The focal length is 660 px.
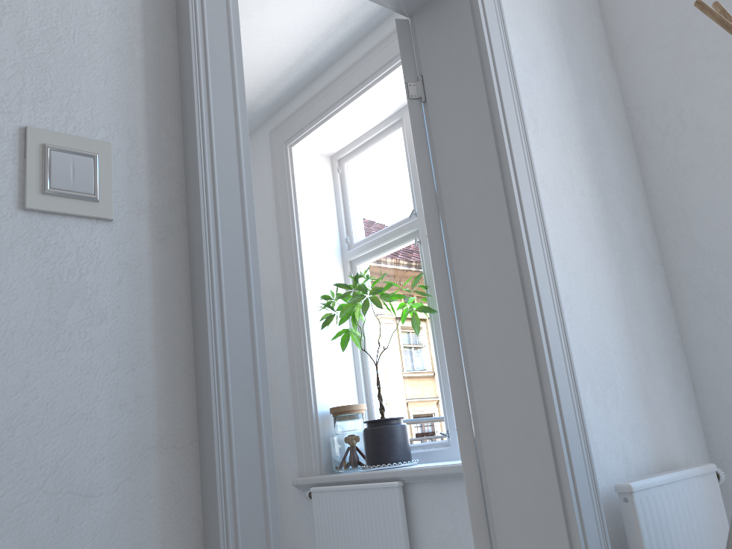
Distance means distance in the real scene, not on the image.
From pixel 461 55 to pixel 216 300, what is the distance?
1.12 m

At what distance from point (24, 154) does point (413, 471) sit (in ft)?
7.56

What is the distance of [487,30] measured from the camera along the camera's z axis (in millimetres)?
1773

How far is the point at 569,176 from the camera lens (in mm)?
1932

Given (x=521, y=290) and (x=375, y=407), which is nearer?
(x=521, y=290)

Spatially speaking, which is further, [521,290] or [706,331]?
[706,331]

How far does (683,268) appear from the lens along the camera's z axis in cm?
211

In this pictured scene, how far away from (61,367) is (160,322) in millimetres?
158

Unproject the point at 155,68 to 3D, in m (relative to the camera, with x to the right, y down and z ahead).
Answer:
(-0.36, -0.35, 1.12)

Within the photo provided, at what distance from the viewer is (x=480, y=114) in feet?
5.69

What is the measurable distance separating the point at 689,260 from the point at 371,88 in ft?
6.24

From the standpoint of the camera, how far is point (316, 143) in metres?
3.96

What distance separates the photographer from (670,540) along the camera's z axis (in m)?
1.56

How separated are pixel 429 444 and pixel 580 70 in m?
1.97

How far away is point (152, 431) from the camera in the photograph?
949 millimetres

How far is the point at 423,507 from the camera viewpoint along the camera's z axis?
2893 mm

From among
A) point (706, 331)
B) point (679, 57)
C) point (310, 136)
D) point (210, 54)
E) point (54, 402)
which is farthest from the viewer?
point (310, 136)

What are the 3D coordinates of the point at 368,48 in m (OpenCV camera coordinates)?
(0.02, -1.17, 3.45)

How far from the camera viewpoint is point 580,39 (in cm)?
224

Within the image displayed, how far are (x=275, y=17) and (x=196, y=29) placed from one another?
2.26 meters

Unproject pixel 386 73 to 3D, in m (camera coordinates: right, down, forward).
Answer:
(0.11, -1.01, 3.34)

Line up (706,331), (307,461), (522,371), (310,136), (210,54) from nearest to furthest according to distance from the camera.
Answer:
(210,54), (522,371), (706,331), (307,461), (310,136)

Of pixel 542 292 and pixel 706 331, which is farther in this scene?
pixel 706 331
